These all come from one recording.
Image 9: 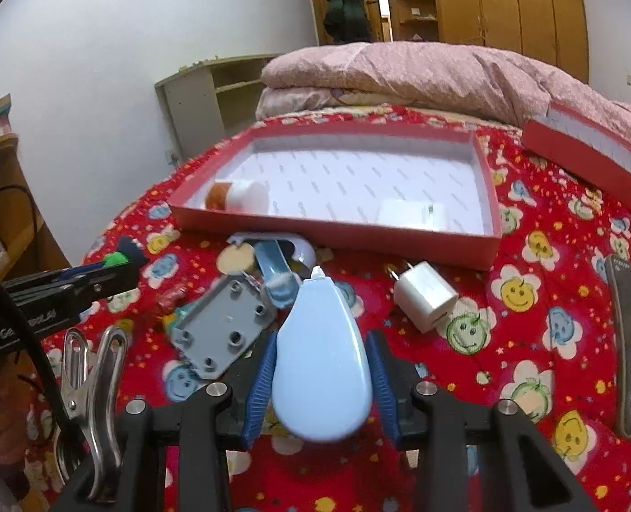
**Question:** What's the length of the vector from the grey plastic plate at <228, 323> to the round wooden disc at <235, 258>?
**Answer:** 53 millimeters

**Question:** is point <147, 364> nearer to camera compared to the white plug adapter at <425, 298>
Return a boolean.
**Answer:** False

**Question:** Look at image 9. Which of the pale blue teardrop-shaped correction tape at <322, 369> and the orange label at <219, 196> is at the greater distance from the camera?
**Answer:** The orange label

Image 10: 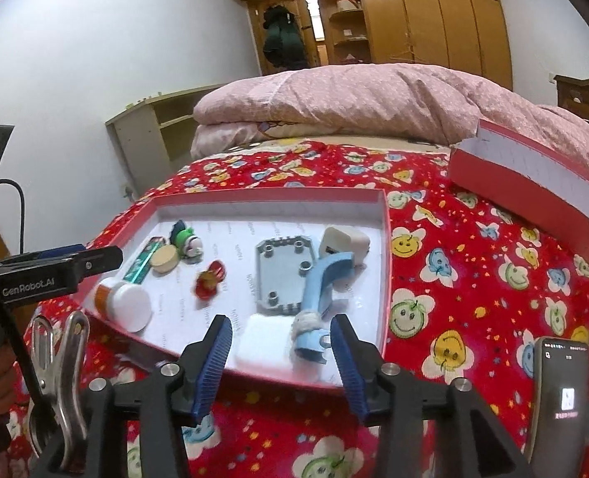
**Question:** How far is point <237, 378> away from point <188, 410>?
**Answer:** 97 millimeters

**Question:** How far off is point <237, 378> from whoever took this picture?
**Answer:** 144 millimeters

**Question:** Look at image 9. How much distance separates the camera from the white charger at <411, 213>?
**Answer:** 185 millimeters

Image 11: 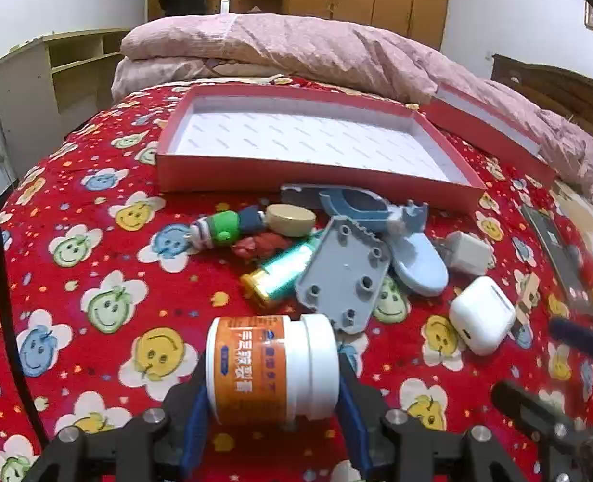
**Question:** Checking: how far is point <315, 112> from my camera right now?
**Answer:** 337 millimeters

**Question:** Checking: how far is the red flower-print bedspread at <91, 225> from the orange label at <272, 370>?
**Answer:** 171 millimeters

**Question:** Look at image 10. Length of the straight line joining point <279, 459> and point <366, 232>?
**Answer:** 193 millimeters

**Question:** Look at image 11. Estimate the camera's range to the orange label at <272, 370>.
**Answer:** 86 millimeters

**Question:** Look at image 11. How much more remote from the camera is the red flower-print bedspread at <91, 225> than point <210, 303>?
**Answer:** 23 millimeters

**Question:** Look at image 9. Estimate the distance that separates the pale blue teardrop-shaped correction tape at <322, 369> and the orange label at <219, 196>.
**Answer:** 171 millimeters

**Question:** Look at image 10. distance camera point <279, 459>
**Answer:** 103 millimeters

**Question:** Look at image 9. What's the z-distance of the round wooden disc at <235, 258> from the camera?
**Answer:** 198 millimeters

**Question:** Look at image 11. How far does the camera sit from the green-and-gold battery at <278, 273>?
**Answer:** 157 millimeters

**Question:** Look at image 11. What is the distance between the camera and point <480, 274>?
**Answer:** 180 millimeters

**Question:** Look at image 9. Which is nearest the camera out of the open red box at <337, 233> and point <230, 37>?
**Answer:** The open red box at <337, 233>

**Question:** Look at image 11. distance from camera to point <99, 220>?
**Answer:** 176 millimeters

